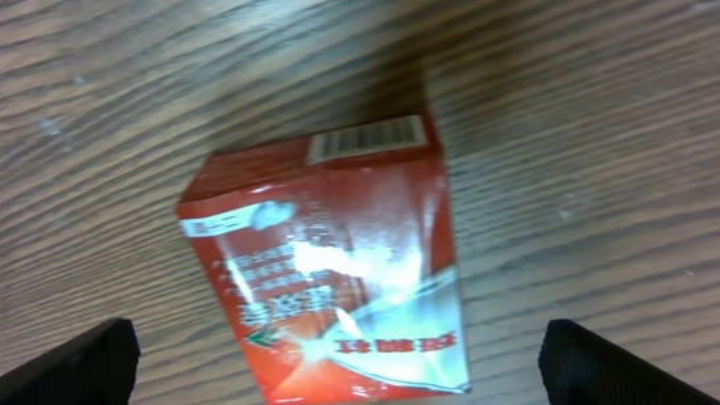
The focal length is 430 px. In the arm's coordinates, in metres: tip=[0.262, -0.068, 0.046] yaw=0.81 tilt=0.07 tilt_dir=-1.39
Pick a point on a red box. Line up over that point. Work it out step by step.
Red box: at (325, 269)
Where the gripper would land: (337, 270)
Offset right in the picture ≈ -0.003 m
Offset up in the picture ≈ 0.000 m
Picture right, in the arm's axes = (cos(yaw), sin(yaw)) = (cos(0.81), sin(0.81)) = (0.689, 0.724)
Picture up, in the arm's axes = (-sin(yaw), cos(yaw)) = (-0.724, 0.689)
Move = offset right × picture right + offset up × picture up = -0.003 × (0.689, 0.724) + 0.000 × (-0.724, 0.689) = (-0.002, -0.002) m
New position = tip + move = (0.262, -0.068) + (-0.002, -0.002) = (0.260, -0.070) m
Length of the move = √((-0.002)² + (-0.002)²) = 0.003 m
Lined up to begin with (within 0.02 m)? 0.003 < 0.02, so yes
